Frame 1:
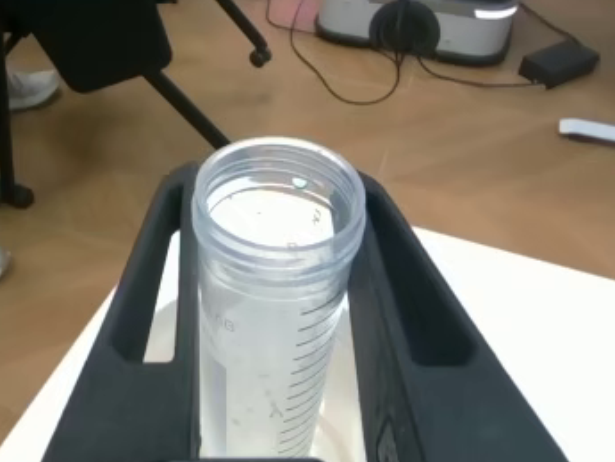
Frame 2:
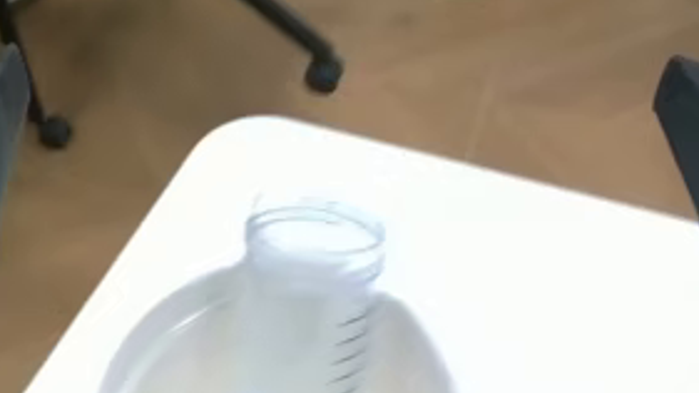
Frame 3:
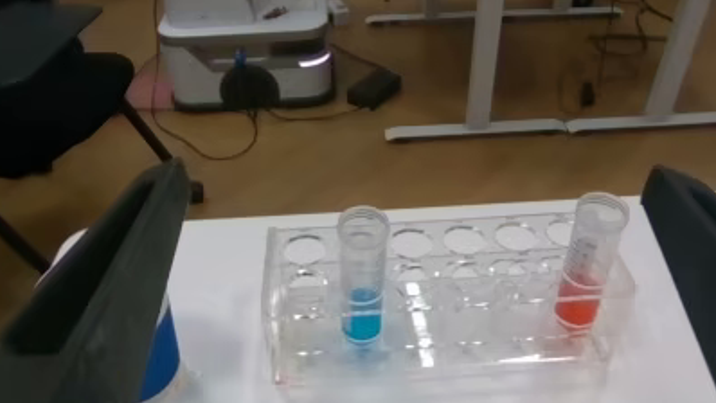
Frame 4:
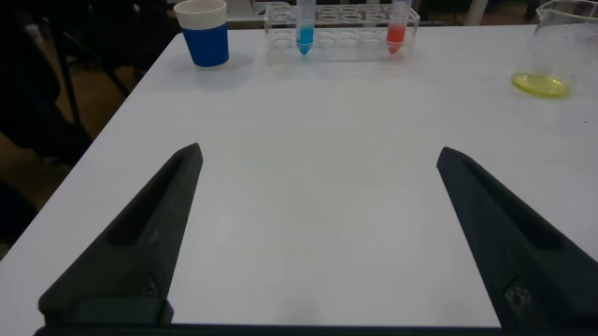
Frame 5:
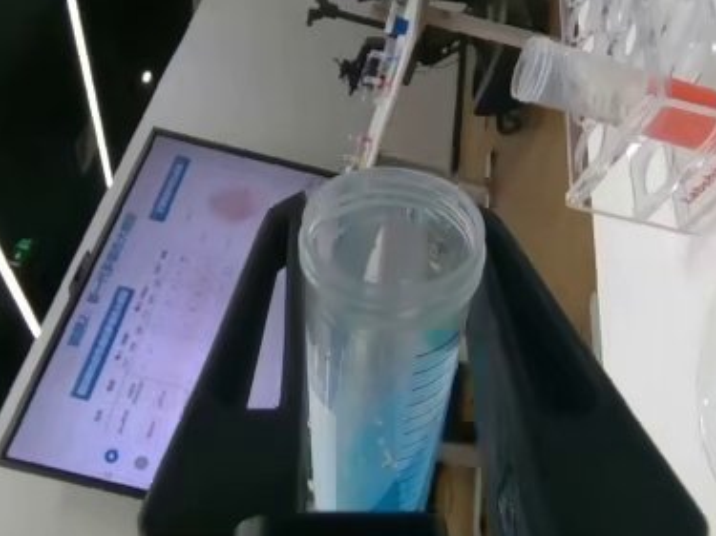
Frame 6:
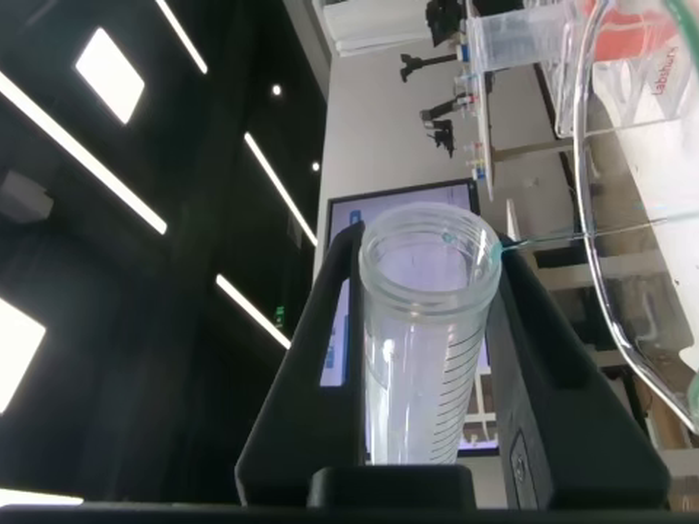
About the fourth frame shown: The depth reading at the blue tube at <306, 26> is 0.48 metres.
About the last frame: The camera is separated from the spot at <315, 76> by 6.51 metres.
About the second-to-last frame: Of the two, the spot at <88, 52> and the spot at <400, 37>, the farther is the spot at <88, 52>.
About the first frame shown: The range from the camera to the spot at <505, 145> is 1.51 metres.
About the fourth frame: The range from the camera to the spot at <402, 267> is 0.24 metres.
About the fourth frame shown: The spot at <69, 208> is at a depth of 0.29 metres.
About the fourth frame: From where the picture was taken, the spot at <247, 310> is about 0.22 metres away.
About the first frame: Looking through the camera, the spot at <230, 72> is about 1.68 metres away.
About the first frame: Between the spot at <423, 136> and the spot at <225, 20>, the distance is 0.83 metres.
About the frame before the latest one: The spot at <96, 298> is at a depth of 2.92 metres.
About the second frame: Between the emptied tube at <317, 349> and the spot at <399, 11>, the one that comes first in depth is the emptied tube at <317, 349>.
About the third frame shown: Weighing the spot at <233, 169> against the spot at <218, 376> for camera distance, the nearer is the spot at <218, 376>.
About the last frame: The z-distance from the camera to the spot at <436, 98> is 4.32 metres.
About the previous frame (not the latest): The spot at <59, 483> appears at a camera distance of 2.78 metres.
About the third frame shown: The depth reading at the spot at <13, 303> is 1.39 metres.
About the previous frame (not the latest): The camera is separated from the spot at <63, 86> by 5.44 metres.
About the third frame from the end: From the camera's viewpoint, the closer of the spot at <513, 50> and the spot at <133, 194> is the spot at <133, 194>.
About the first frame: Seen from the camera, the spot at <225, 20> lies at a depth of 1.90 metres.
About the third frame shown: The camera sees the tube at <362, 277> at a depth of 0.35 metres.
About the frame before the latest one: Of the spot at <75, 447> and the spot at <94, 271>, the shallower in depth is the spot at <75, 447>.
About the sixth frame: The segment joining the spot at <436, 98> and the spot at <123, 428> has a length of 3.99 metres.
